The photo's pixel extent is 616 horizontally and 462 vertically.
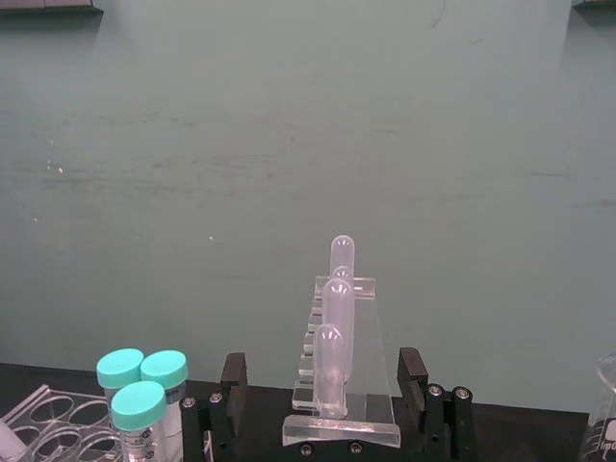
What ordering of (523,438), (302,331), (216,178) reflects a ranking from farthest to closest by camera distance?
1. (302,331)
2. (216,178)
3. (523,438)

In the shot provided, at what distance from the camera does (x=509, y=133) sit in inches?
25.48

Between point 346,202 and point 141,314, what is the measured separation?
1.743 ft

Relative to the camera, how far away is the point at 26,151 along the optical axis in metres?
0.774

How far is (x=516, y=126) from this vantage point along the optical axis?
643 mm

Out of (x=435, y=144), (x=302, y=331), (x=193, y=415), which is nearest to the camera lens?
(x=193, y=415)

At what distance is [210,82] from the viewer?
0.689m

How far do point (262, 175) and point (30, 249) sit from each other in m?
0.562

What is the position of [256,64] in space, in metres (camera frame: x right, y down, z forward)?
(-0.089, -0.299, 0.669)

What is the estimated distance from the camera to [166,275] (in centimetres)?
82.3

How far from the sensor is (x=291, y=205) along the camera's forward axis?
29.17 inches

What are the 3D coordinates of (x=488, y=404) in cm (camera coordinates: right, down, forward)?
(19.6, 18.6, 40.5)

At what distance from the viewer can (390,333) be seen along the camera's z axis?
31.68 inches

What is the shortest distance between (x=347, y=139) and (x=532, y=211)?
357mm

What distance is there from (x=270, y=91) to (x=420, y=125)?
0.891 feet

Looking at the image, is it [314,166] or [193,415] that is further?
[314,166]

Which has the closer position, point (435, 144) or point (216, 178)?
point (435, 144)

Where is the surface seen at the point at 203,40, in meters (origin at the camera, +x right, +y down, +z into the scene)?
(-0.183, -0.340, 0.669)

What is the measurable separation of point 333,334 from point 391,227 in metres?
0.597

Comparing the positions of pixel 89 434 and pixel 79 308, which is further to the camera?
pixel 79 308

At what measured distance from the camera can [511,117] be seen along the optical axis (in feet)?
2.102

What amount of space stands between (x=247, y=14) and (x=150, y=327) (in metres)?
0.686

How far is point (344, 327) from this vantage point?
17.1cm
